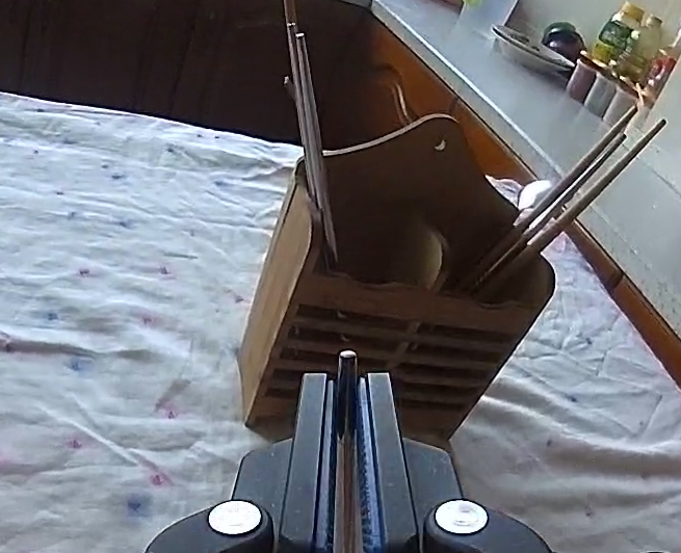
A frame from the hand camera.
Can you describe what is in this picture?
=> A black gripper is holding a thin stick in front of a utensil holder with chopsticks in it, standing on a patterned cloth, with jars on a ledge in the background.
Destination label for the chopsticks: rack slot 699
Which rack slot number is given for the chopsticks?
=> Slot 699
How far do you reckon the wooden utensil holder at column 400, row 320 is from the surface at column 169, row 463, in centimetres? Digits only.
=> 14.3
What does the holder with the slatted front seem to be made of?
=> It seems to be made of wood or bamboo.
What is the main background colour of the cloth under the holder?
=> White
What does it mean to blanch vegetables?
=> Boil briefly, then cool quickly
